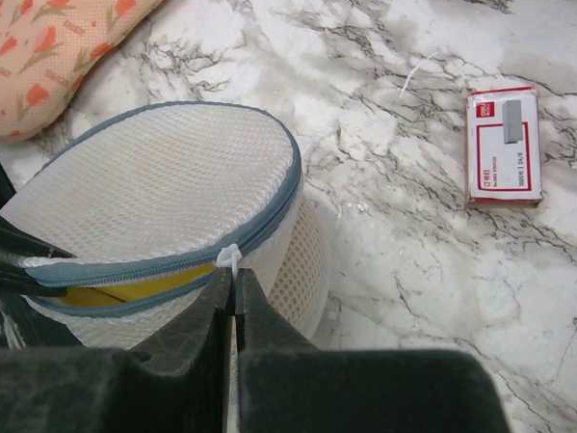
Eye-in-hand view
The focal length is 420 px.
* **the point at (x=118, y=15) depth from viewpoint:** 36.9 cm
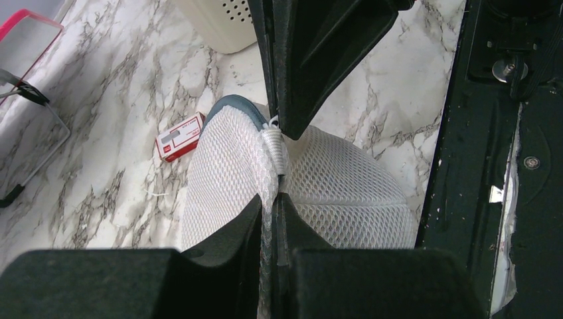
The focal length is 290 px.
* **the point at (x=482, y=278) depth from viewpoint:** 24.6 cm
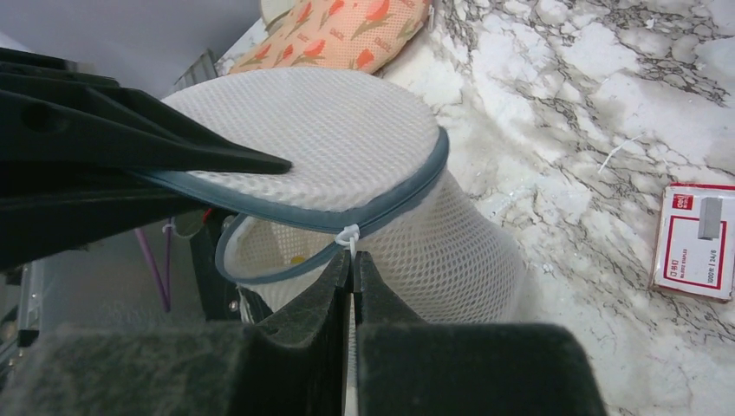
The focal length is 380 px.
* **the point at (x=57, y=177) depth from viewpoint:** 11.2 cm
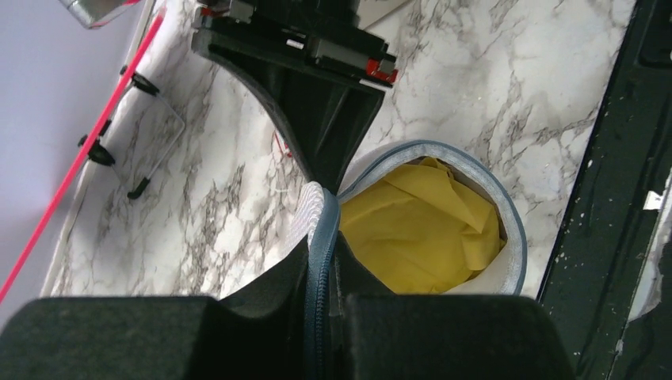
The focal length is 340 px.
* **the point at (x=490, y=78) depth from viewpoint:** 35.7 cm
